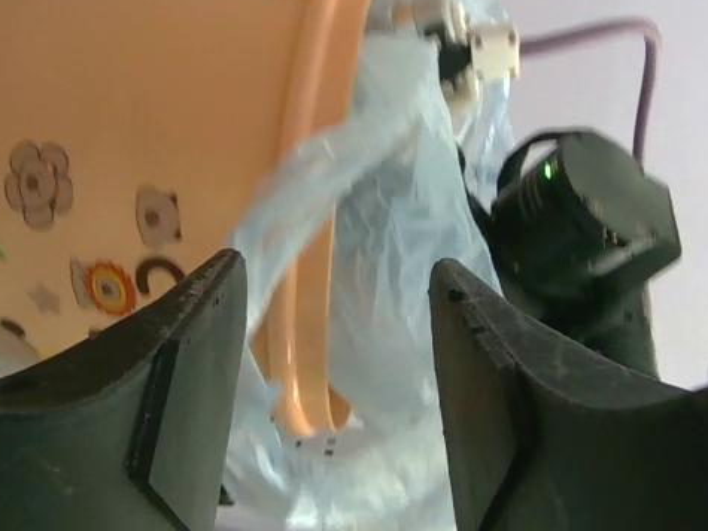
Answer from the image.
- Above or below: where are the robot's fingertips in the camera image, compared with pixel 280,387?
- Above
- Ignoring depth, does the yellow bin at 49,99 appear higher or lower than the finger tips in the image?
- Higher
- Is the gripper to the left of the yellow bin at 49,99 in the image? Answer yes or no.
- No
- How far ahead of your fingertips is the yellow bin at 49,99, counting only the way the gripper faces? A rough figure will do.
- 9 centimeters
